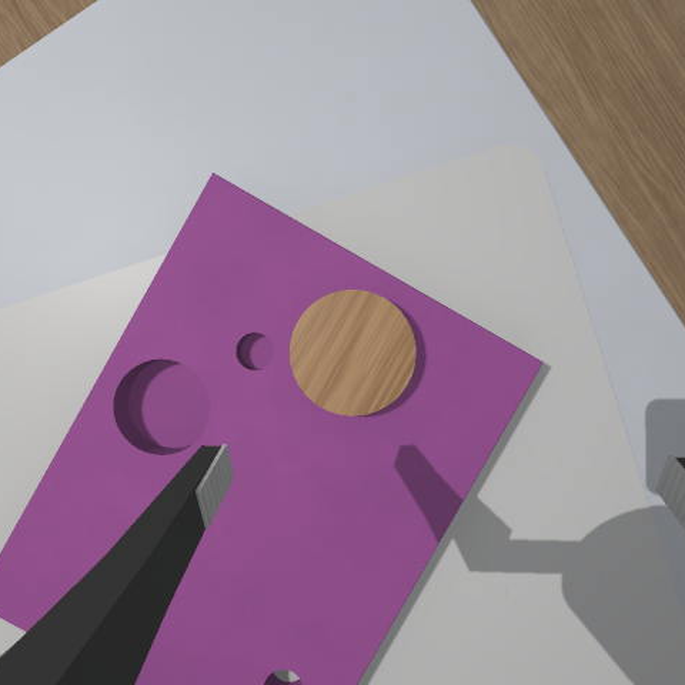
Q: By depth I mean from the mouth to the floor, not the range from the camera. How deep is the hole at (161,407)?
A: 1 cm
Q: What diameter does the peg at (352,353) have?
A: 5 cm
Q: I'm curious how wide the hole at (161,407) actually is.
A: 4 cm
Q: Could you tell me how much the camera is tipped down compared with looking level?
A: 85 deg
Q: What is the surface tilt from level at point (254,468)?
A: 0 deg
